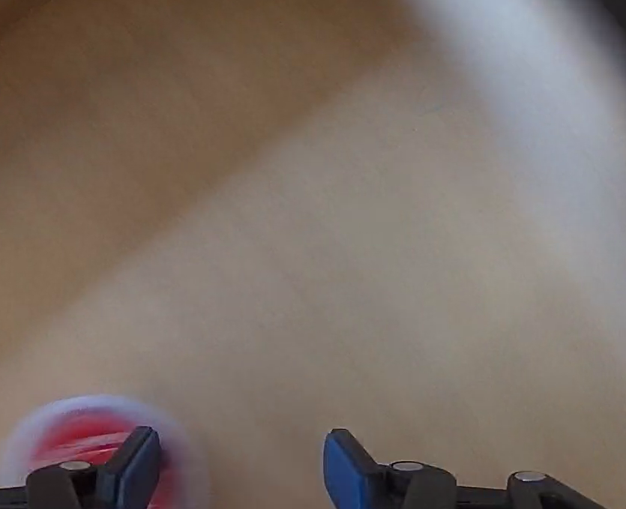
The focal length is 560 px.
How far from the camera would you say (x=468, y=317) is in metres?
0.168

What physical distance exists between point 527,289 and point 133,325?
0.123 meters

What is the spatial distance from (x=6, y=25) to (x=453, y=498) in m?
0.180

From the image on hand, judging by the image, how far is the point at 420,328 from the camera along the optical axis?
0.166m

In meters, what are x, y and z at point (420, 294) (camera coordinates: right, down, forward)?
(0.032, 0.012, 0.167)

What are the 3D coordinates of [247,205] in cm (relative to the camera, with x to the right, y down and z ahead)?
(-1.9, -1.4, 16.2)

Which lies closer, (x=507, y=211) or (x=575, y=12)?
(x=575, y=12)

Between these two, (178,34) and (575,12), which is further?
(178,34)

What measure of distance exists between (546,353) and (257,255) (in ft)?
0.323

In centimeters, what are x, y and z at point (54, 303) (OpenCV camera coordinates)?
(-7.5, 1.4, 15.0)

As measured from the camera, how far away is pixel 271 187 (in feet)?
0.537

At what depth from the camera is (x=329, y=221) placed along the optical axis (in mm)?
165

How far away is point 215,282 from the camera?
159 mm

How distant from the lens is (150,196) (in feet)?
0.519

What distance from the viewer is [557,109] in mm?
164

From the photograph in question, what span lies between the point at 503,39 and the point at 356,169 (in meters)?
0.064

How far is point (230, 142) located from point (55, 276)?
65 mm

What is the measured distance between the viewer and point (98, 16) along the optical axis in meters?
0.160

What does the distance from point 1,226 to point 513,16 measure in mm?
167

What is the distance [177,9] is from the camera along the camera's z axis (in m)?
0.164

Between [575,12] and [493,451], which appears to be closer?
[575,12]
